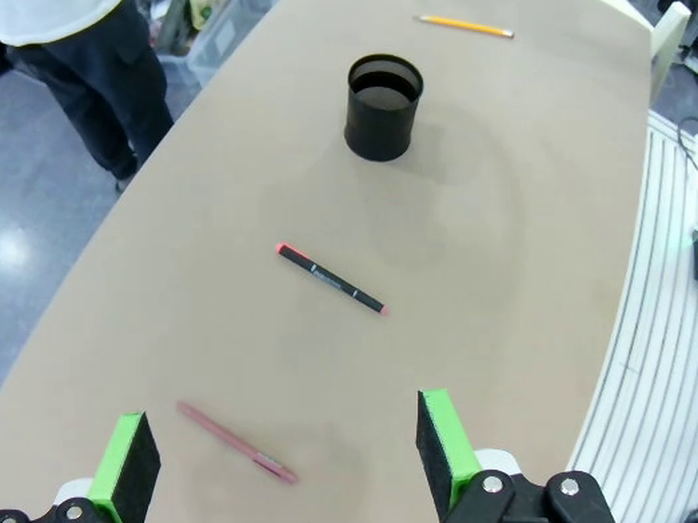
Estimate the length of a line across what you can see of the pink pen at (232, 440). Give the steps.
Actual size ≈ 14.3 cm
Edge pixels: (177, 404), (295, 481)
Size in the image = √((295 − 177)² + (481 − 404)²) = 141 px
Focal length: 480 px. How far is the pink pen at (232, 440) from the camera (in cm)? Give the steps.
Depth = focal length × actual size ÷ size in the image = 480 × 14.3 ÷ 141 = 48.7 cm
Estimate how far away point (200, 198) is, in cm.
56.9
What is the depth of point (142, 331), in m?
0.519
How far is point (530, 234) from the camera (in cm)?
51.5
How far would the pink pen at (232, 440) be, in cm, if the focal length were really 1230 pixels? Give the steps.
Depth = focal length × actual size ÷ size in the image = 1230 × 14.3 ÷ 141 = 124.7 cm
